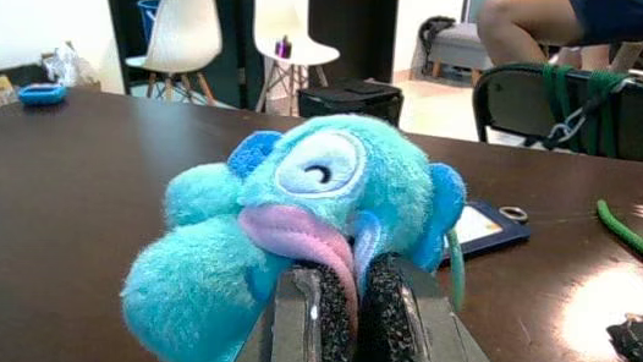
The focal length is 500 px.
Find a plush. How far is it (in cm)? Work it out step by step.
Location: (338, 192)
Edges: (153, 352), (428, 161)
Size in pixels = √((428 - 153)² + (352 - 161)²) = 335 px
True size ≈ 7.3 cm
Distance = focal length · true size / size in pixels = 500 · 7.3 / 335 = 10.9 cm
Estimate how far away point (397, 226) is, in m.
0.10
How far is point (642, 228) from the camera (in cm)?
42.1
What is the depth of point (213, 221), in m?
0.12
